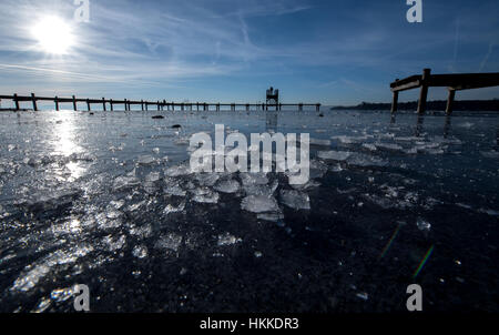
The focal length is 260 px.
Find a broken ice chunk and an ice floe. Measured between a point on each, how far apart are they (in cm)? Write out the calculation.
Broken ice chunk: pixel (260, 204), depth ≈ 55.9 cm
Ice floe: pixel (295, 199), depth ≈ 59.1 cm
Difference across the image ≈ 8.3 cm
Depth difference = 59.1 − 55.9 = 3.2 cm
Total distance = √(difference across the image² + depth difference²) = √(8.3² + 3.2²) = 8.9 cm
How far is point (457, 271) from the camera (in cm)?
39.7
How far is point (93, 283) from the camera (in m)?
0.383
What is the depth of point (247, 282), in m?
0.384
